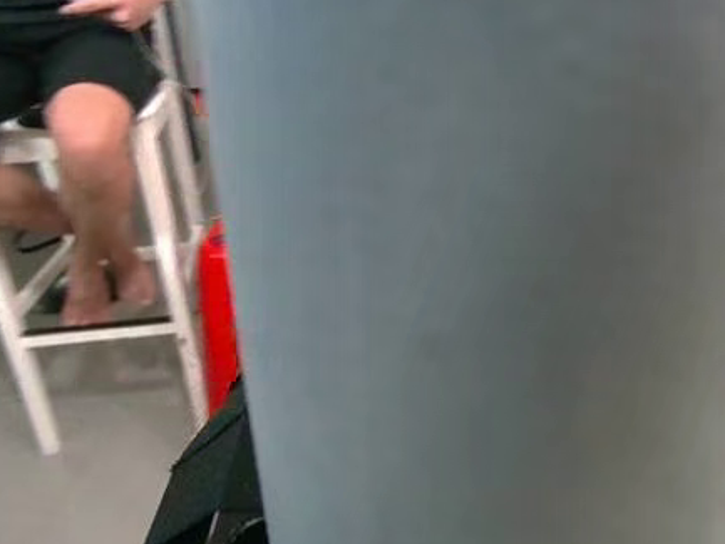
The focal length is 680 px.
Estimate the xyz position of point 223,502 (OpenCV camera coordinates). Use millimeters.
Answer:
(-14, 23, 69)

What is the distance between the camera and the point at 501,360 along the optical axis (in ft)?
0.180

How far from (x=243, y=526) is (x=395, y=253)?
3.3cm

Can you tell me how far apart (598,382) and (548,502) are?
0.042ft

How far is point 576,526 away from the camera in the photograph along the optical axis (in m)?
0.060

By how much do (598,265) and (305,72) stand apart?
0.088 feet

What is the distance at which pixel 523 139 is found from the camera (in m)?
0.048

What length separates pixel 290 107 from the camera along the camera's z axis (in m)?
0.054

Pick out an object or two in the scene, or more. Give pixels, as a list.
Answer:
- person (20, 32)
- white chair (7, 285)

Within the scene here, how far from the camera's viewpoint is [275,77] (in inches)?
2.13

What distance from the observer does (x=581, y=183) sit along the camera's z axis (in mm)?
49

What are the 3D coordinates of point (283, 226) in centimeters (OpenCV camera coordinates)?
(-0.7, -0.4, 5.9)

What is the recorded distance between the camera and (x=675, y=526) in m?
0.060

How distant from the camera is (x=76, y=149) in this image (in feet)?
3.516
